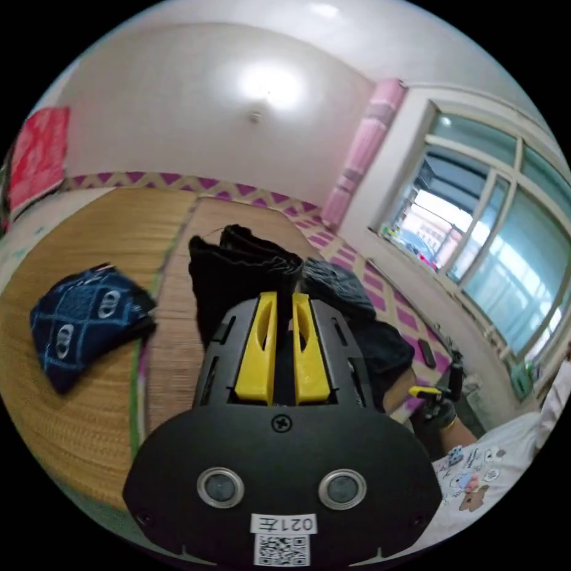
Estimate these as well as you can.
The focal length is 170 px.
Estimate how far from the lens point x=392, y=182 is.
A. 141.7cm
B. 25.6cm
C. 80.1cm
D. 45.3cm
A.
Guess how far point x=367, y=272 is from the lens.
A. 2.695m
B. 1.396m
B.
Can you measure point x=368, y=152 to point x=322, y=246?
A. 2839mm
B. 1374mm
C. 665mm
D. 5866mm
B.
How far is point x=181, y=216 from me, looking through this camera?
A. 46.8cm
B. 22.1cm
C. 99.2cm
C.
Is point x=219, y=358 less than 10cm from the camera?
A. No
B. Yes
B.
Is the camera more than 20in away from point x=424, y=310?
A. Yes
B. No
A.
